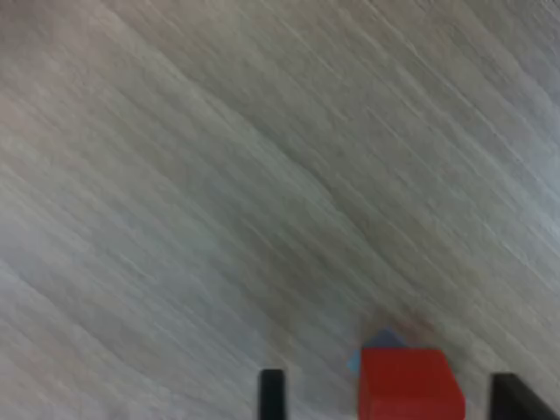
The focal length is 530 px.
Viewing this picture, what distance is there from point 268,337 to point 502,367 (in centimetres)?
7.3

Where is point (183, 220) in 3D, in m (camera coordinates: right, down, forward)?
(-0.029, 0.003, 0.159)

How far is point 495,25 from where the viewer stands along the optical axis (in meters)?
0.140

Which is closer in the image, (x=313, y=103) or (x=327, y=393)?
(x=313, y=103)

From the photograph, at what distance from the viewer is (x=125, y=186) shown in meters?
0.157

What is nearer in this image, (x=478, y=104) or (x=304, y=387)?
(x=478, y=104)

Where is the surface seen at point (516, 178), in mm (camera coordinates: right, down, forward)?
(66, -9, 151)

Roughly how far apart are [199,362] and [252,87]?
0.289ft

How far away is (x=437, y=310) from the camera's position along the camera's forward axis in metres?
0.163

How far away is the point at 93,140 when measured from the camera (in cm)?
15.4

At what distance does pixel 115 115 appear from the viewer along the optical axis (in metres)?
0.152

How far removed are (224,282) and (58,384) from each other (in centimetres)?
6.7

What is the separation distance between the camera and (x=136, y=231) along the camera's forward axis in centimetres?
16.1

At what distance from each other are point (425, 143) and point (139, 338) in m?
0.106

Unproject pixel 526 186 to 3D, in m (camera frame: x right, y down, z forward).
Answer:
(0.069, -0.007, 0.151)

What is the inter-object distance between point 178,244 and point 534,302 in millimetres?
108

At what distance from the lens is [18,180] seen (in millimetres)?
159

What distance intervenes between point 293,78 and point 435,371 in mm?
92

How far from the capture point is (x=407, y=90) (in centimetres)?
14.6

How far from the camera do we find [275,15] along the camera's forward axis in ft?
0.467

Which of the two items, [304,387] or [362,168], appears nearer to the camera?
[362,168]
